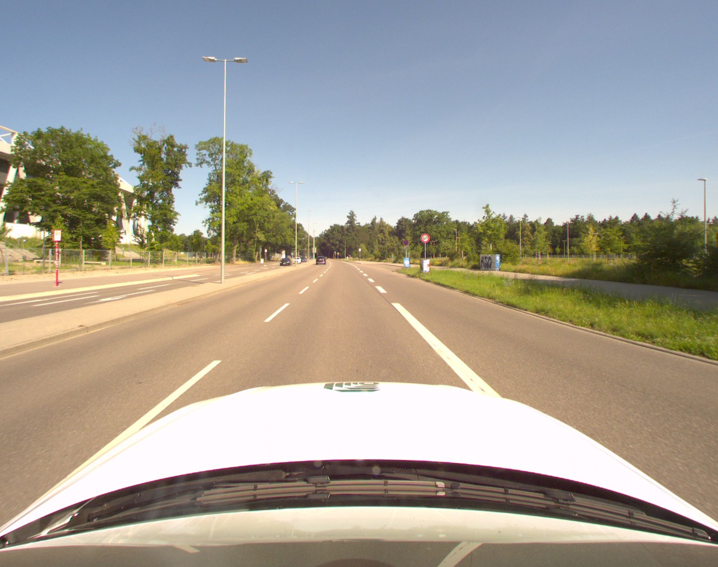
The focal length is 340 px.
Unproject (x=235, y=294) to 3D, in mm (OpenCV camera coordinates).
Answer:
(-5174, 410, 13910)

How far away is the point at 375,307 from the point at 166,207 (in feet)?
169

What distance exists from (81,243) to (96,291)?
3837cm

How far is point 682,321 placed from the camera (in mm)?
7049

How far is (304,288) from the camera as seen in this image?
53.0ft

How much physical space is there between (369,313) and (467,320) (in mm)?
2396

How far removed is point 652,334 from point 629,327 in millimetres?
548

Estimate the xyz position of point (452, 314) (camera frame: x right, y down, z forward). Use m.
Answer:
(2.41, 0.78, 9.00)

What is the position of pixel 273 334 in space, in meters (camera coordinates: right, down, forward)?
(-1.71, 0.97, 6.73)

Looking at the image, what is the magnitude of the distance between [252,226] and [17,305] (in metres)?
56.2

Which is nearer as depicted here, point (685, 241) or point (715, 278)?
point (715, 278)

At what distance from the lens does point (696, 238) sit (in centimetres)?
1579

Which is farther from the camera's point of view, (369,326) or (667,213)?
(667,213)

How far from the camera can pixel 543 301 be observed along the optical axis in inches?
380

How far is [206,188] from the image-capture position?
5503 centimetres

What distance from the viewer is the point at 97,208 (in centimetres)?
4415

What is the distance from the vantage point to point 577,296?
1069 cm

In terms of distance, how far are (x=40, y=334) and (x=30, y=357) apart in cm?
155

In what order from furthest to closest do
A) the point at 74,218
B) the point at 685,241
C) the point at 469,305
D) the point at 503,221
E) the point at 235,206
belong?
the point at 235,206 > the point at 74,218 > the point at 503,221 > the point at 685,241 > the point at 469,305

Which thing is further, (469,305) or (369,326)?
(469,305)

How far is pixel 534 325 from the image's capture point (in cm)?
792

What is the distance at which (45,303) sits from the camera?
12.3 meters

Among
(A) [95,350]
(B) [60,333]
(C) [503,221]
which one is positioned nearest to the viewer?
(A) [95,350]
